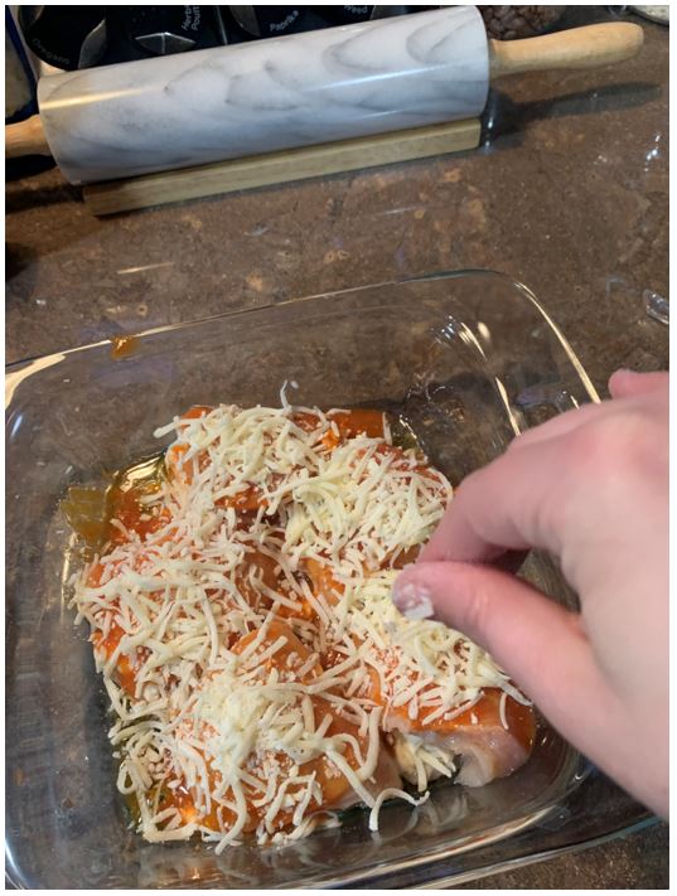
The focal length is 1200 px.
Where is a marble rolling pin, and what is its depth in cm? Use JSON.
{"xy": [293, 92], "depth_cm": 66.5}
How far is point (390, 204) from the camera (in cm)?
72.7
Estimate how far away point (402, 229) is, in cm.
71.8
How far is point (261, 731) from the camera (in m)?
0.490
